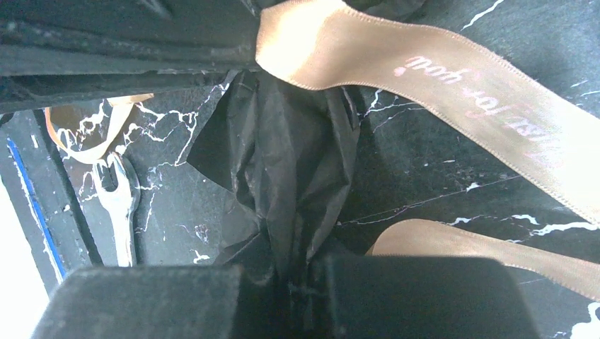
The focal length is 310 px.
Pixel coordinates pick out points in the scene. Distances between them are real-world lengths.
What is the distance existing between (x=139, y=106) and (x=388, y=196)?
17.2cm

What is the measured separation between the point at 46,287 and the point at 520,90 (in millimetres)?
472

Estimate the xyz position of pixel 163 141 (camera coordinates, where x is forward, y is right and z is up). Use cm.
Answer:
(19.9, -9.0, 2.0)

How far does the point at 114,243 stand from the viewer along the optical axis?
0.257m

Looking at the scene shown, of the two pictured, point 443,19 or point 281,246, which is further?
point 443,19

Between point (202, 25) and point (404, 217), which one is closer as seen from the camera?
point (202, 25)

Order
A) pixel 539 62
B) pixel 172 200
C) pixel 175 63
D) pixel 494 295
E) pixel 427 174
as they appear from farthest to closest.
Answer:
pixel 172 200, pixel 427 174, pixel 539 62, pixel 175 63, pixel 494 295

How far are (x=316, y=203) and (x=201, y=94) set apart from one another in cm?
11.6

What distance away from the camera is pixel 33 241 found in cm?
34.3

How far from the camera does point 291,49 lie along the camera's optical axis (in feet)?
0.279

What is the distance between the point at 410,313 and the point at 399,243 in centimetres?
9.7

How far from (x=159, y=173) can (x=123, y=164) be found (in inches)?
1.40

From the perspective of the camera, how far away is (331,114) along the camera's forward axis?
10.6 centimetres

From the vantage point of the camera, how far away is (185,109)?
0.183m

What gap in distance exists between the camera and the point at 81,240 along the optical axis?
0.294m

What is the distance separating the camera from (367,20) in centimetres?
8.4

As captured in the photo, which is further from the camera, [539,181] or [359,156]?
[359,156]

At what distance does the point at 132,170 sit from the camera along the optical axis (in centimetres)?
22.1

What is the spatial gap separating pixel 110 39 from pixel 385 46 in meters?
0.075

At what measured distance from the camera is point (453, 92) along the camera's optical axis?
4.23 inches

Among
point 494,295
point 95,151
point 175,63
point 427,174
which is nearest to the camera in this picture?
point 494,295

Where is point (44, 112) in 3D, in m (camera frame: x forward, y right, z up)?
(0.272, -0.230, 0.054)

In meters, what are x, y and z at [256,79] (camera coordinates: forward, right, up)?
(0.105, -0.015, 0.032)
